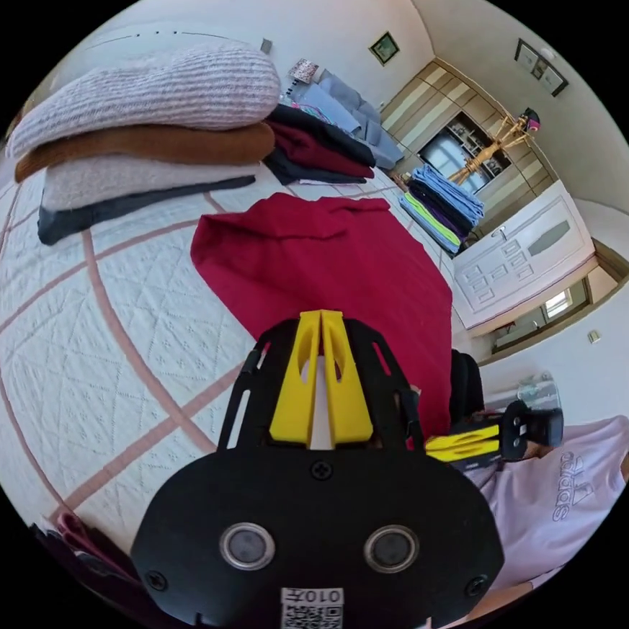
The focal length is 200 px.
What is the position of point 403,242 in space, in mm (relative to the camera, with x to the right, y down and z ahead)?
(283, -227, 582)

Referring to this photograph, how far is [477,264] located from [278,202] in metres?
2.643

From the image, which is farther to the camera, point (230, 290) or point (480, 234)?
point (480, 234)

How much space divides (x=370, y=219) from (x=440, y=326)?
1.162 ft

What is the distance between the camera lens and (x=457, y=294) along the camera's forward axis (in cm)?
227.2

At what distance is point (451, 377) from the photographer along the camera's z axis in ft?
1.640

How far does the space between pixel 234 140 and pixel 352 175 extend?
401 mm

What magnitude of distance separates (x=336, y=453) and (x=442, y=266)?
913 mm

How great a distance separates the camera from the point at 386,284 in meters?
0.405

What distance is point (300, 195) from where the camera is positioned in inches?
15.99

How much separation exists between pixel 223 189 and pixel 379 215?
1.560 feet

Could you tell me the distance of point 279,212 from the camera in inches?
11.87

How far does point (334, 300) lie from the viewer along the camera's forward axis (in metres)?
0.302

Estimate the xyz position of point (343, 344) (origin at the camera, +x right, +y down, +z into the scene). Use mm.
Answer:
(14, 14, 98)

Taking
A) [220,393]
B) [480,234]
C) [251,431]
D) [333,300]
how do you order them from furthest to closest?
[480,234]
[333,300]
[220,393]
[251,431]

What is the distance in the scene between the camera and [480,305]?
83.36 inches

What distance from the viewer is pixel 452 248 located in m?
0.857

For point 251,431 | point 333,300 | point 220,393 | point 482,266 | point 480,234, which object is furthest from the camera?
point 480,234

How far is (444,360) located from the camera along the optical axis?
0.432 m

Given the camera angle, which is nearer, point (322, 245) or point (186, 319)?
point (186, 319)

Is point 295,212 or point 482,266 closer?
point 295,212

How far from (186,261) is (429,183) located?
995 mm

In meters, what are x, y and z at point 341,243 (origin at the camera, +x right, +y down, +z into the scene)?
(0.053, -0.139, 0.379)
